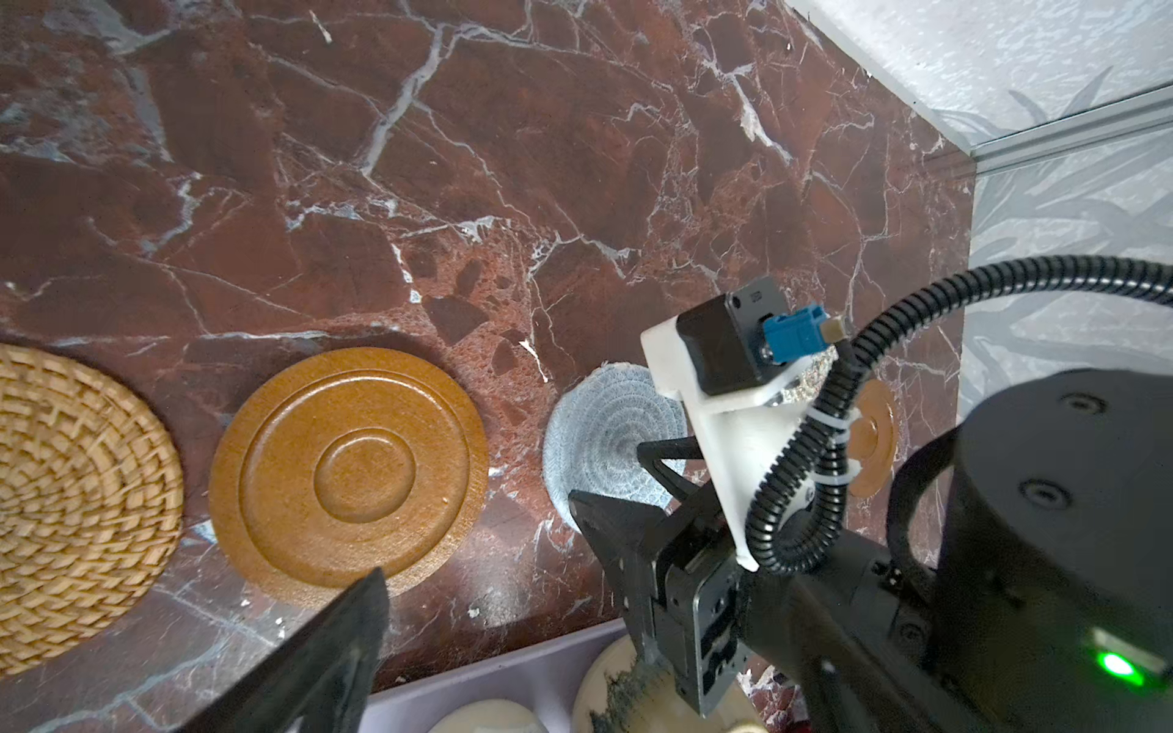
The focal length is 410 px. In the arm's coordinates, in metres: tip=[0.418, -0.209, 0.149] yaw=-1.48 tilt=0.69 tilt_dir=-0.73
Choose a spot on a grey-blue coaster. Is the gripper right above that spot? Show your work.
Grey-blue coaster: at (613, 413)
Spot straight below the gripper: (447, 471)
Error right in the image ≈ 0.101 m
Error up in the image ≈ 0.020 m
Image right, in the arm's axes = (cos(yaw), sin(yaw)) = (cos(-1.48), sin(-1.48)) = (0.091, -0.996)
Image up, in the arm's axes = (-sin(yaw), cos(yaw)) = (0.996, 0.091)
Move = error right * image right + error up * image up = 0.101 * (0.091, -0.996) + 0.020 * (0.996, 0.091) = (0.029, -0.099) m
Target = tip + move = (0.418, -0.209) + (0.029, -0.099) = (0.447, -0.308) m
Length of the move = sqrt(0.029^2 + (-0.099)^2) = 0.103 m
Lined up (within 0.02 m)? 0.103 >= 0.02, so no
